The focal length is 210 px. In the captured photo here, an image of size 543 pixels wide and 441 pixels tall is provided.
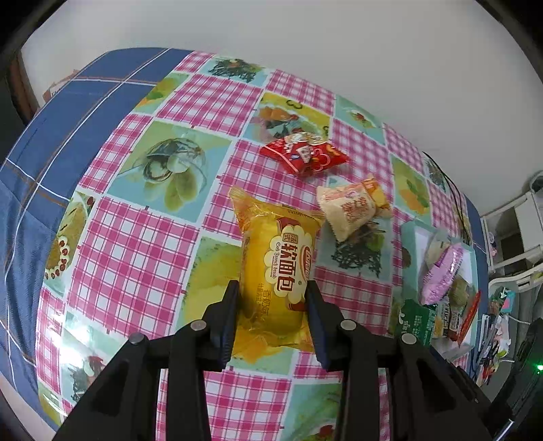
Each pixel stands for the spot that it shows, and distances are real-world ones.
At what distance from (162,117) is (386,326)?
0.409 metres

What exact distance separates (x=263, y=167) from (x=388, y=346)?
0.222 m

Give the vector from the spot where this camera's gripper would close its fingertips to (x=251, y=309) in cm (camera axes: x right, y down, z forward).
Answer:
(-0.9, 0.3, -3.3)

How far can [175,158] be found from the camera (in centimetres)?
21.1

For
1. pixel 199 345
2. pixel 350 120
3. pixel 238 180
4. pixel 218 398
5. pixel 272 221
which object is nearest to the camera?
pixel 199 345

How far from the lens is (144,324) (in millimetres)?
153

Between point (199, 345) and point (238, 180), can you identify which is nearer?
point (199, 345)

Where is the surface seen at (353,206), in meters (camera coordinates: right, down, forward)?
(0.092, -0.030, 0.219)

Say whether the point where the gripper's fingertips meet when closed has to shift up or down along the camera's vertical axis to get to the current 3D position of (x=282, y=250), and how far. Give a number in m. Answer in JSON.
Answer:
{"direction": "up", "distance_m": 0.027}

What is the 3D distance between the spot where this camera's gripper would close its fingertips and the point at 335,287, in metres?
0.118

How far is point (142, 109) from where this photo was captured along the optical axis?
21.8cm

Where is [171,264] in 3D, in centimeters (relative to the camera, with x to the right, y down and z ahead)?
(-9.3, 3.0, 17.9)

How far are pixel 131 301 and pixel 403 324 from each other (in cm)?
25.6

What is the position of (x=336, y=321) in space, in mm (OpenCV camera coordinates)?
(28, 37, 79)

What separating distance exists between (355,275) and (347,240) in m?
0.044

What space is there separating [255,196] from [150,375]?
197mm

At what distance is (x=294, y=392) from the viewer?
168mm

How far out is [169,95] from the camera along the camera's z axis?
236mm

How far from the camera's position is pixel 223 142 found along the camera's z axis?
0.770 ft

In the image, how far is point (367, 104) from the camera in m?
0.343

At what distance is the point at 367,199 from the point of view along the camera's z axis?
22.7cm

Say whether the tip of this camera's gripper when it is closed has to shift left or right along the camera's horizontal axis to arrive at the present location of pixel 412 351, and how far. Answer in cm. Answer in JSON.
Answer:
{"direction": "right", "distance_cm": 5.2}

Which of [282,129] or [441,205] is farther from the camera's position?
[441,205]

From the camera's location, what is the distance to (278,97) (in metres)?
0.286

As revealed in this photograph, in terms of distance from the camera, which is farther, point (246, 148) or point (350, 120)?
point (350, 120)

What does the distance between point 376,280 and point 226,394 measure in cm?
22.1

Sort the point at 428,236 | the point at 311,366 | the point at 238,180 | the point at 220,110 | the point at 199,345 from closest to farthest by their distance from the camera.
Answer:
the point at 199,345, the point at 311,366, the point at 238,180, the point at 220,110, the point at 428,236
